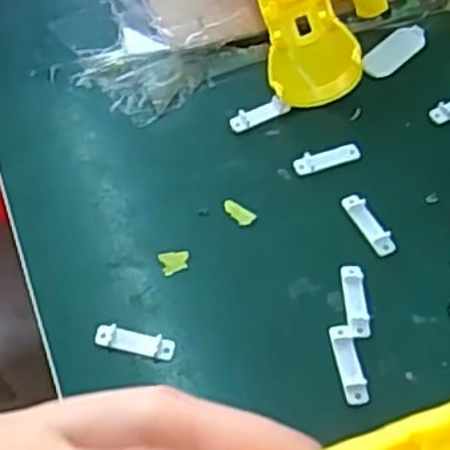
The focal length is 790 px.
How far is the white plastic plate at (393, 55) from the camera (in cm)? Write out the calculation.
Opposite edges: (366, 74), (422, 28)
True size ≈ 4.5 cm
Size in pixels = √((422 − 366)² + (74 − 28)²) = 72 px
Distance from the camera = focal length × true size / size in pixels = 790 × 4.5 / 72 = 49.4 cm
